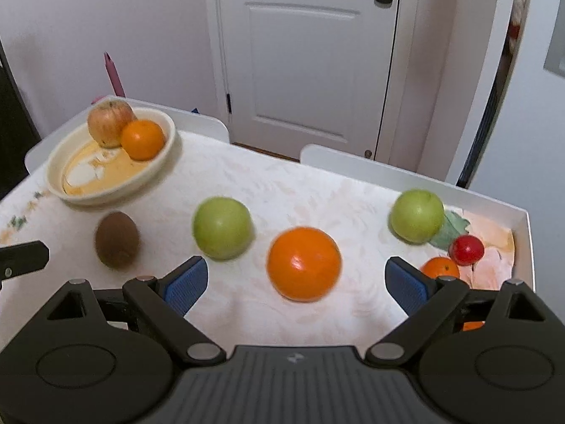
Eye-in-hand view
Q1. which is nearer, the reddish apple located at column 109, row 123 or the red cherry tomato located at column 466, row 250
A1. The red cherry tomato.

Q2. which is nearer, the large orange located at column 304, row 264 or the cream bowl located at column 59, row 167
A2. The large orange.

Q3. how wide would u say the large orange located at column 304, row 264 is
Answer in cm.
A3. 6.0 centimetres.

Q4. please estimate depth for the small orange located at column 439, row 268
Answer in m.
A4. 0.243 metres.

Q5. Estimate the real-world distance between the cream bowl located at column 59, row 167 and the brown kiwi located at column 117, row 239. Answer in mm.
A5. 214 millimetres.

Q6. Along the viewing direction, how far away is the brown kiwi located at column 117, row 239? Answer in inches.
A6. 10.2 inches.

